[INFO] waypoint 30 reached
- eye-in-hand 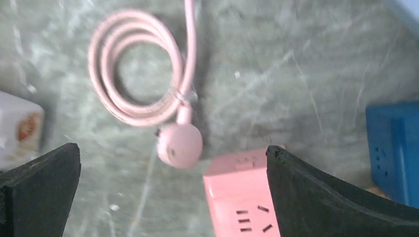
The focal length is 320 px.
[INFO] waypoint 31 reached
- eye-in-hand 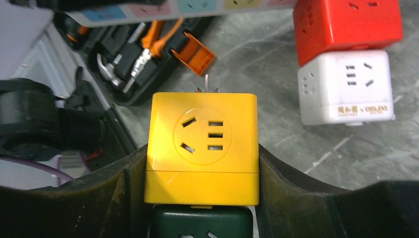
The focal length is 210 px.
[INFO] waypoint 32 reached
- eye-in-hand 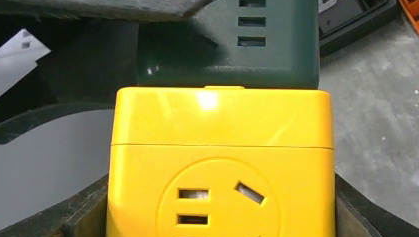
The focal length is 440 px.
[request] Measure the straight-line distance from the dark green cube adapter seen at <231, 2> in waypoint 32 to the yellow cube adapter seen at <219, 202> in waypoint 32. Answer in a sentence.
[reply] Going straight from the dark green cube adapter seen at <231, 2> in waypoint 32 to the yellow cube adapter seen at <219, 202> in waypoint 32 covers 5.8 cm.
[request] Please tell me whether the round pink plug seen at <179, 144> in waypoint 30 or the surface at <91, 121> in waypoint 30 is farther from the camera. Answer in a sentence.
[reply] Ranking the round pink plug seen at <179, 144> in waypoint 30 and the surface at <91, 121> in waypoint 30 by depth, the farther comes out as the surface at <91, 121> in waypoint 30.
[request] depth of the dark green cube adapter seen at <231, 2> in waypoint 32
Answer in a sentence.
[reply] The distance from the camera to the dark green cube adapter seen at <231, 2> in waypoint 32 is 12.7 cm.
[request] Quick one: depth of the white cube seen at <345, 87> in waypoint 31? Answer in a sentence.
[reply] The white cube seen at <345, 87> in waypoint 31 appears at a camera distance of 17.3 cm.
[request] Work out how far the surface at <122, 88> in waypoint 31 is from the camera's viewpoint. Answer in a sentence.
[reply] The distance between the lens and the surface at <122, 88> in waypoint 31 is 33.0 cm.
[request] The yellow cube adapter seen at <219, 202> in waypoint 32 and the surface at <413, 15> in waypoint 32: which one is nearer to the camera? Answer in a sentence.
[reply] From the camera's viewpoint, the closer of the yellow cube adapter seen at <219, 202> in waypoint 32 and the surface at <413, 15> in waypoint 32 is the yellow cube adapter seen at <219, 202> in waypoint 32.
